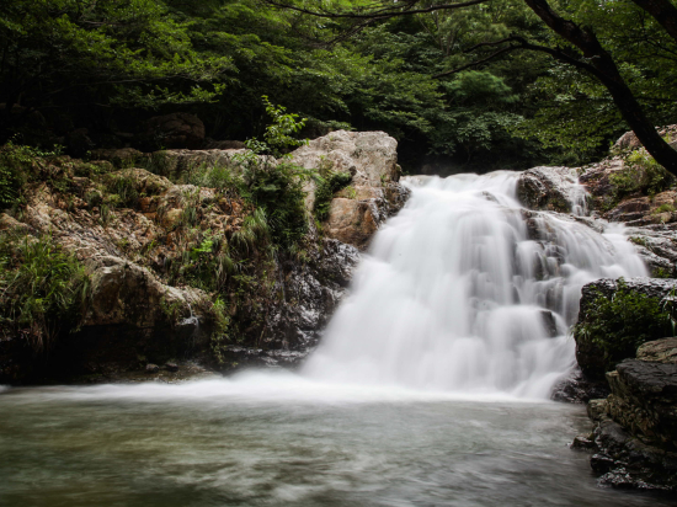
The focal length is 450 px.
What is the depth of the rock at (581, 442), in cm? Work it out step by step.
Edge pixels: (571, 443), (596, 446)
Physical size ≈ 23.2 cm
Size in the image = √((596 − 571)² + (446 − 443)²) = 25 px
Depth = focal length × physical size ÷ size in the image = 450 × 23.2 ÷ 25 = 417.6 cm
